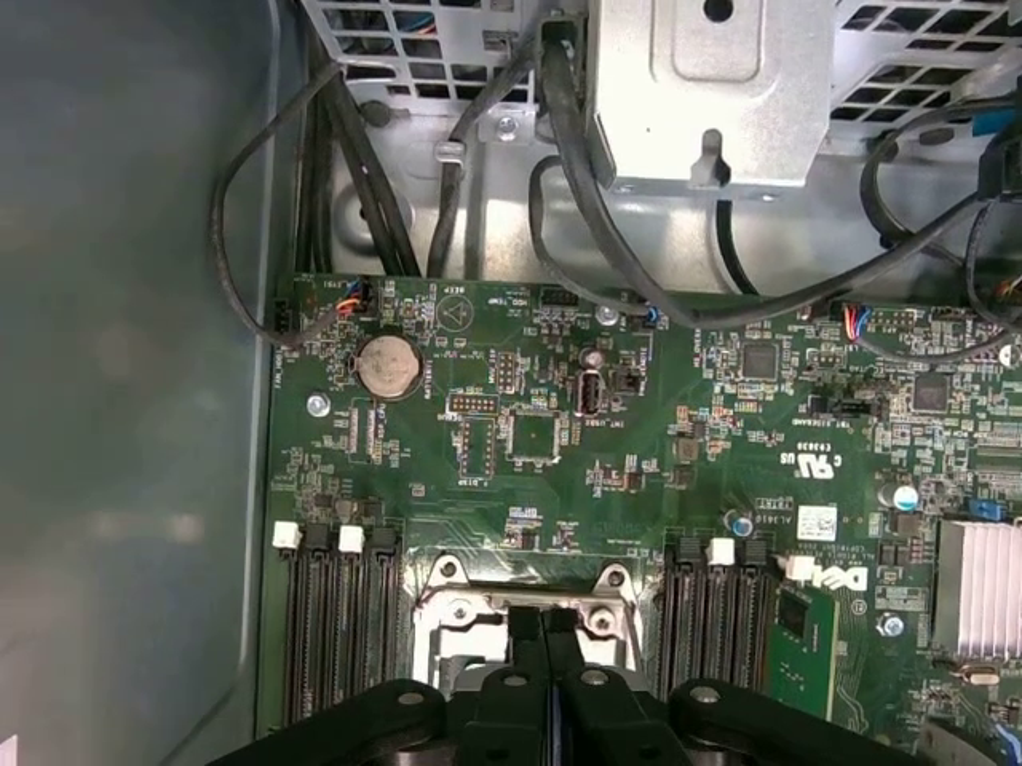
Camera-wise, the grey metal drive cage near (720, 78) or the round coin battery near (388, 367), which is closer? the grey metal drive cage
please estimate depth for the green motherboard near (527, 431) 21.1 cm
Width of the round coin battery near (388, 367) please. 2.2 cm
